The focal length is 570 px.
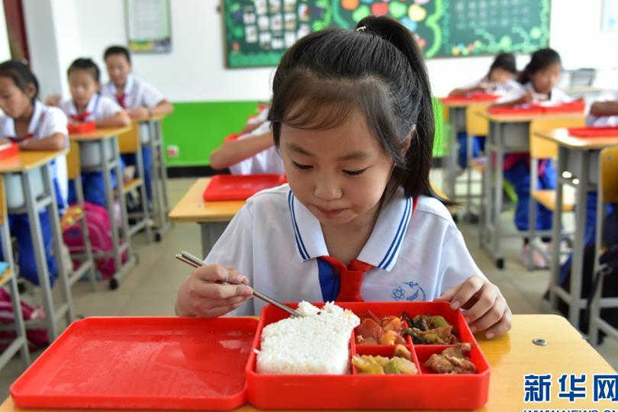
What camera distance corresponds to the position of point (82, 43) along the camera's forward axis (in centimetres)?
588

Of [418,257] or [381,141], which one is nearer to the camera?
[381,141]

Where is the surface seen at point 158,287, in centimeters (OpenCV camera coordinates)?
(-84, 45, 313)

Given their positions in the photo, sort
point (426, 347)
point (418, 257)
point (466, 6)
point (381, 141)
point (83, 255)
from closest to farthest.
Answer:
point (426, 347), point (381, 141), point (418, 257), point (83, 255), point (466, 6)

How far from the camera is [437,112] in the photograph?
41.3 inches

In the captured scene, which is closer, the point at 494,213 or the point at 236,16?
the point at 494,213

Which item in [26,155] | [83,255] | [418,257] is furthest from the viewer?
[83,255]

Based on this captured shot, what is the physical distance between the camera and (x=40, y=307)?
8.49ft

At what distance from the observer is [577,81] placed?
5.66 m

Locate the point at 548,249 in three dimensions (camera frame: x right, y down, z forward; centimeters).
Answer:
(143, 26, 341)

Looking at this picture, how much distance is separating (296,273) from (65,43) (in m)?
5.28

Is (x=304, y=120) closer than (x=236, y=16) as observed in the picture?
Yes

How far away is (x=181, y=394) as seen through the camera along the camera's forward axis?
64cm

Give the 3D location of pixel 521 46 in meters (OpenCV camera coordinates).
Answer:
(2.17, -1.62, 5.82)

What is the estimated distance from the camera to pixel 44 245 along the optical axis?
2606mm

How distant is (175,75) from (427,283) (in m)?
5.42

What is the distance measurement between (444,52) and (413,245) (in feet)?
17.2

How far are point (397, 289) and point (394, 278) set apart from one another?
0.02 meters

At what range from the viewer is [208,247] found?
6.37 ft

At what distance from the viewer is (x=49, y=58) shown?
524cm

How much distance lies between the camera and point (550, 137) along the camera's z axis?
2.52 meters

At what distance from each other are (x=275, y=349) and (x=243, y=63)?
5.58 meters

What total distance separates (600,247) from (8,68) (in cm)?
287
